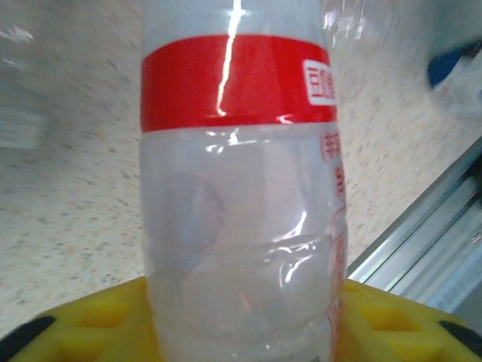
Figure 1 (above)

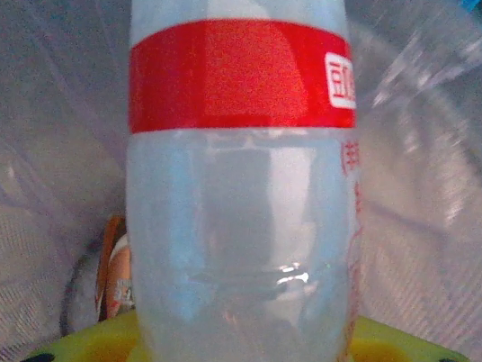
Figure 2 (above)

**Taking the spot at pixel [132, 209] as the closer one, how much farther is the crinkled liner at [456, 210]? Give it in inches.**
Roughly 2.3 inches.

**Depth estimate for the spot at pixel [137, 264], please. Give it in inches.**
Roughly 2.5 inches.

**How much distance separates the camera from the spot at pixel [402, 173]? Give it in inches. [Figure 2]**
Roughly 5.4 inches.

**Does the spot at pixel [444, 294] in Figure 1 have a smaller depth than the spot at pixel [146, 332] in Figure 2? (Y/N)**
N.

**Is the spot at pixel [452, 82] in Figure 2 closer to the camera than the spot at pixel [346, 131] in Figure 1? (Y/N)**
Y.

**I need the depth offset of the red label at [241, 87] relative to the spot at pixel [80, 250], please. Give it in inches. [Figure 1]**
Roughly -5.1 inches.

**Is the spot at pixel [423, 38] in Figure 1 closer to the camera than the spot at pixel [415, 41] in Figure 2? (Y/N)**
N.

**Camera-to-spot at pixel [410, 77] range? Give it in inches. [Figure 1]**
Roughly 9.9 inches.

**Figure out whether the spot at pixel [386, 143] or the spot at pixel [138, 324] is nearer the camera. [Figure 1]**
The spot at pixel [138, 324].

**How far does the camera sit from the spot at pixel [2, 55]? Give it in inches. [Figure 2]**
Roughly 5.6 inches.

